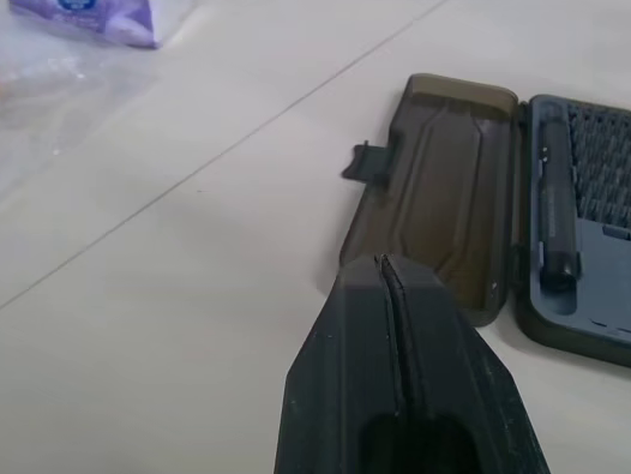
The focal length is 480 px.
**Question:** Between the surface at (526, 141) and the surface at (120, 261), what's closest to the camera?
**Answer:** The surface at (120, 261)

**Question:** Between the surface at (374, 215) and the surface at (193, 27), what's closest to the camera?
**Answer:** The surface at (374, 215)

**Question:** distance from camera to the surface at (462, 253)?
**Answer:** Around 0.233 meters

**Question:** Estimate the distance between the camera and the surface at (562, 235).
**Answer:** Around 0.228 meters

**Question:** Quick one: depth of the surface at (480, 294)?
**Answer:** Around 0.217 meters

**Question:** How much is the distance from the surface at (462, 253) to the surface at (562, 235)?
**Answer:** Around 0.050 meters

